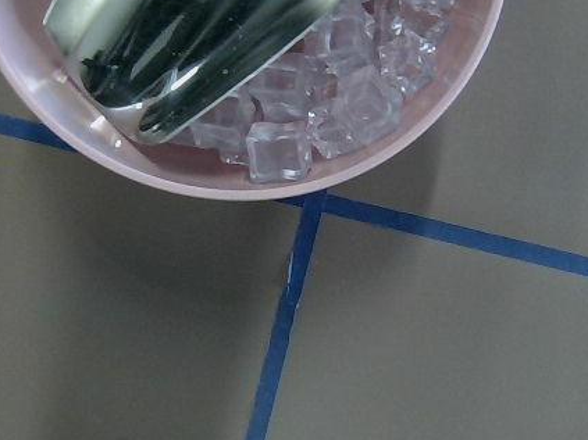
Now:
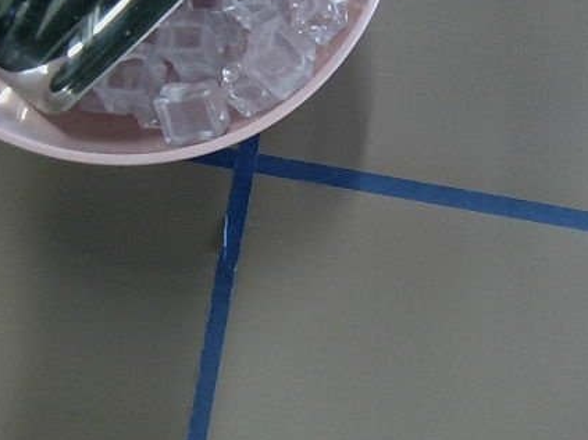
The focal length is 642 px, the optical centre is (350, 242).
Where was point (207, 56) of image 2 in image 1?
[298, 98]
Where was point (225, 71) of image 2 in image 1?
[311, 114]
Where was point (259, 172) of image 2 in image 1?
[327, 212]
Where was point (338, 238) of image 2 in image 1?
[400, 281]
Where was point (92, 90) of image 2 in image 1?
[187, 127]
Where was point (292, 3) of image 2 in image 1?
[381, 53]
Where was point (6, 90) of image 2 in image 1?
[101, 119]
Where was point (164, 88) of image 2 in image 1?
[253, 126]
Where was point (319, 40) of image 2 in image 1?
[404, 90]
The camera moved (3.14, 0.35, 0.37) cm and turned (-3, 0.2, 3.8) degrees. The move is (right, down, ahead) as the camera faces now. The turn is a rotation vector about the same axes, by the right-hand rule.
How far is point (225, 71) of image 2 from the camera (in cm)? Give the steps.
In image 1: (311, 114)
Lens distortion: small
Without the rotation = (311, 114) rotated by (3, -0.2, -3.8) degrees = (299, 82)
Parallax in x = 299 - 225 = 74 px
Pixels from centre = 299 - 350 = -51 px
Depth = (focal length · move right - pixels from centre · move ahead) / parallax = (642 · 3.14 - (-51) · 0.37) / 74 = (2015.88 - (-18.87)) / 74 = 2034.75 / 74 = 27.5 cm
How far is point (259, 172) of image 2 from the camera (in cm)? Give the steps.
In image 1: (327, 212)
Lens distortion: small
Without the rotation = (327, 212) rotated by (3, -0.2, -3.8) degrees = (322, 180)
Parallax in x = 322 - 259 = 63 px
Pixels from centre = 322 - 350 = -28 px
Depth = (focal length · move right - pixels from centre · move ahead) / parallax = (642 · 3.14 - (-28) · 0.37) / 63 = (2015.88 - (-10.36)) / 63 = 2026.24 / 63 = 32.2 cm
